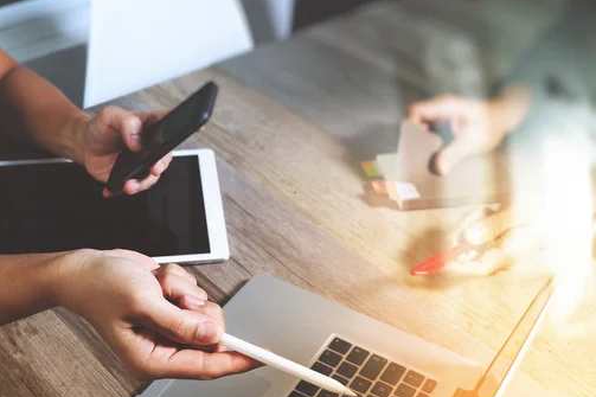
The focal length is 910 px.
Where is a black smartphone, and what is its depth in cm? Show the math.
Pixel: (164, 136)
Edges: (107, 187), (217, 89)
Size in pixels = √((217 - 107)² + (187 - 89)²) = 147 px
Physical size ≈ 13.0 cm
Distance from the camera = focal length · physical size / size in pixels = 910 · 13.0 / 147 = 80.5 cm
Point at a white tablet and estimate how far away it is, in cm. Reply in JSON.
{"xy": [90, 216], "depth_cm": 83.4}
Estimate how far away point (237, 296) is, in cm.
76.6
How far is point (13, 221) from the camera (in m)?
0.82
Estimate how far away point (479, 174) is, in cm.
87.5
